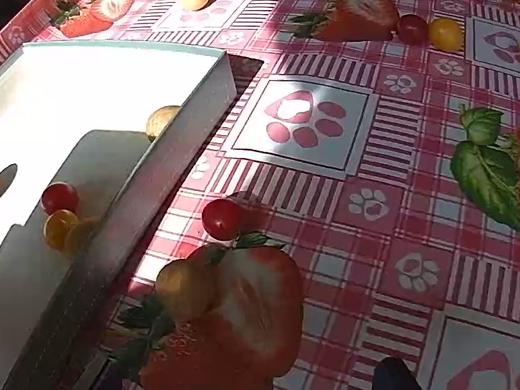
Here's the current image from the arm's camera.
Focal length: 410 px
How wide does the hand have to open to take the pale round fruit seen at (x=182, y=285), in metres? Maybe 0.024m.
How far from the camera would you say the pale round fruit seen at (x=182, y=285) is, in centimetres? Somewhere near 16.7cm.
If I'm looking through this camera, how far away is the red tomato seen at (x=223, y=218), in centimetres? About 18.3cm from the camera.
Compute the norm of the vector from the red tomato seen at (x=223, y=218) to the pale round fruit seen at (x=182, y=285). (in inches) About 1.4in, straight-line.
